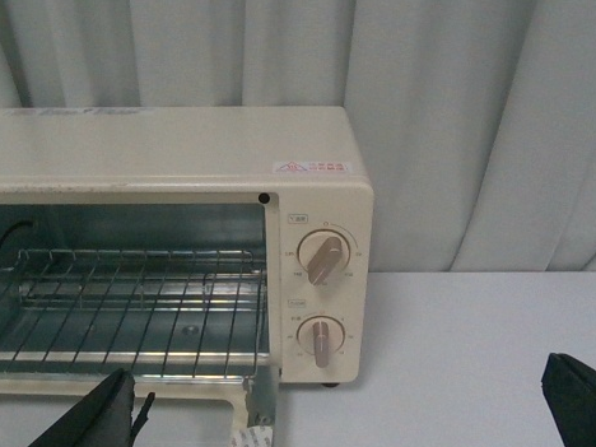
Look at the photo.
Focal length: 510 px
| nearest pick (the point at (510, 214), the point at (552, 7)) | the point at (552, 7) |
| camera range to the point at (31, 294) | 492 millimeters |
| the point at (219, 97)–the point at (510, 214) distance | 333 millimeters |
| distance from camera to the point at (422, 344) | 500 millimeters |
| dist the point at (223, 1) to the point at (31, 294) | 337 millimeters |
| real distance the point at (552, 7) to the point at (522, 143) | 123 millimeters |
